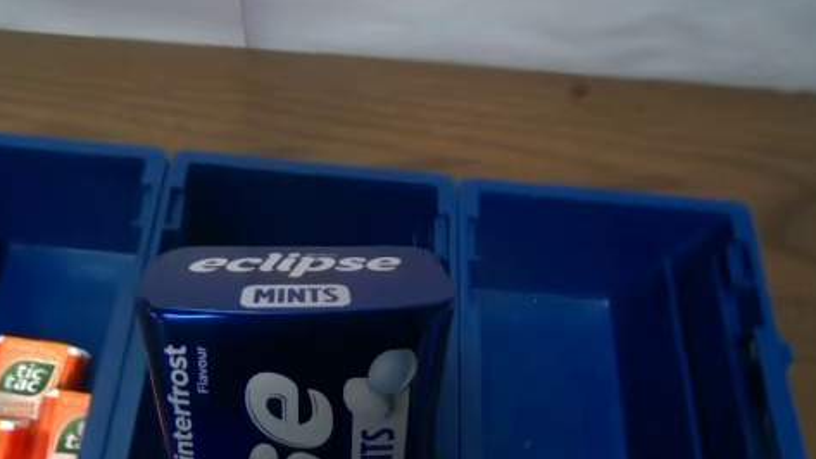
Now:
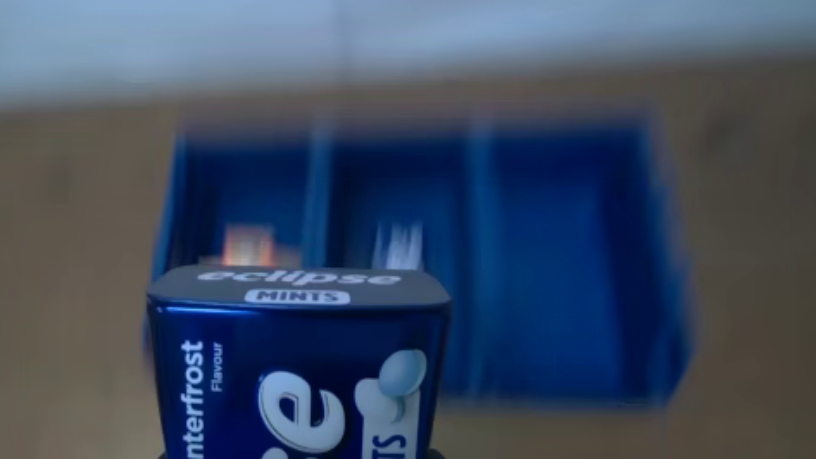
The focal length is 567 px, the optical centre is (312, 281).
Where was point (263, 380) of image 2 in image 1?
moved
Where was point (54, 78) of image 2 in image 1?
out of view
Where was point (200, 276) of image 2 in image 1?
on the gripper
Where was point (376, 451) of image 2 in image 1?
moved
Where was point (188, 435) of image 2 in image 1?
on the gripper
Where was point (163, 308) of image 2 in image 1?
on the gripper
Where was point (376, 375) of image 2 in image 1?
moved
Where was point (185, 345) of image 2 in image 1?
on the gripper
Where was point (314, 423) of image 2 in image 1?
moved
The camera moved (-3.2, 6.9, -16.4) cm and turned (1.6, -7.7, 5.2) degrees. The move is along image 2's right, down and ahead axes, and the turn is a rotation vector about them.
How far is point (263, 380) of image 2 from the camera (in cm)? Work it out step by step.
Same point in image 1: it moved, so can't triangulate
Estimated depth ≈ 6.4 cm
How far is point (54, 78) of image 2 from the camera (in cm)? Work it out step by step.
Same point in image 1: out of view, so can't triangulate
Estimated depth ≈ 51.2 cm
